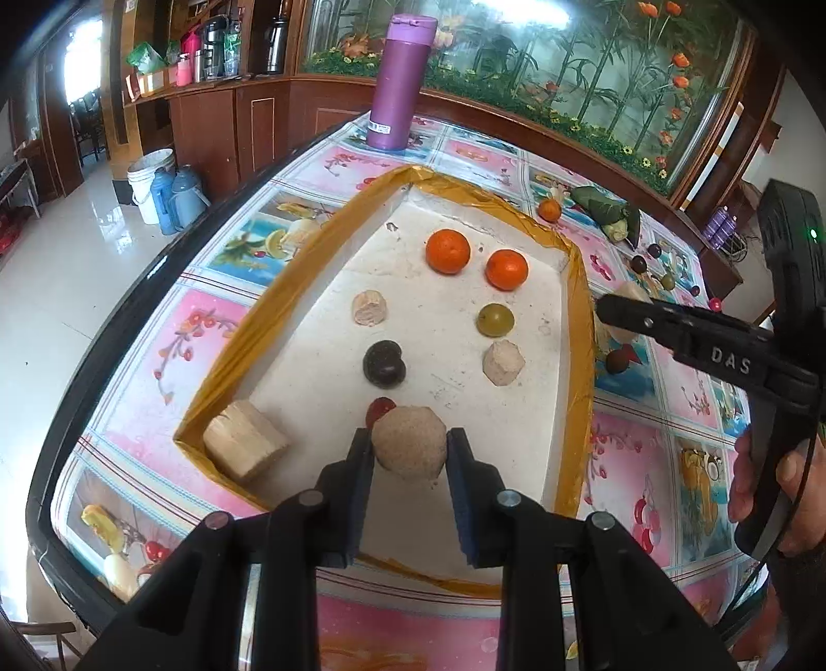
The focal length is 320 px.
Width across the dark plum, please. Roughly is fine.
I'd say 0.02 m.
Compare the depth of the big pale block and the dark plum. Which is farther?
The dark plum.
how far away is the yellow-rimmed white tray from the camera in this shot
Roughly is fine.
I'd say 0.21 m.
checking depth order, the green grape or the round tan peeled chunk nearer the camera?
Closer: the round tan peeled chunk
